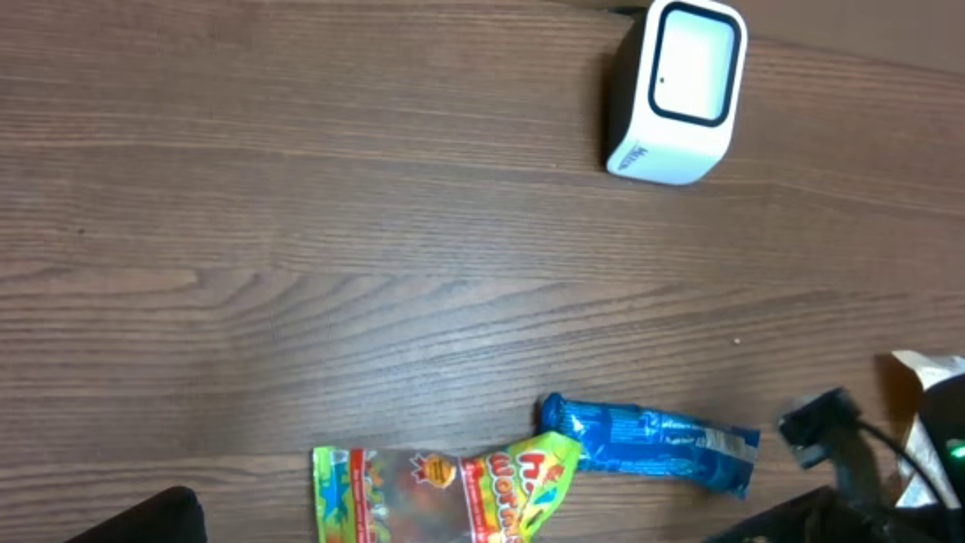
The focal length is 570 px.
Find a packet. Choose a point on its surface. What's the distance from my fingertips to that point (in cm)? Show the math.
Where the fingertips would meet: at (491, 521), depth ≈ 9.5 cm
Packet: at (430, 517), depth ≈ 36.3 cm
Ahead = object depth − fingertip depth = 36.3 − 9.5 = 26.8 cm
Right of the fingertips ≈ -4.1 cm
Down from the fingertips ≈ 9.2 cm
Distance = √(ahead² + right² + down²) = √(26.8² + (-4.1)² + 9.2²) = 28.6 cm
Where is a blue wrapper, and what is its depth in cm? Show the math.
Position in the image: (645, 441)
Edge pixels: (642, 473), (653, 409)
Span in pixels = √((653 − 642)² + (473 − 409)²) = 65 px
True span ≈ 4.8 cm
Depth = focal length × true span / span in pixels = 570 × 4.8 / 65 = 42.1 cm
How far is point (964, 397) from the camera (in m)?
0.271
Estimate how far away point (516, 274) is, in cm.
45.0
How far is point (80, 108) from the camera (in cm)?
38.4
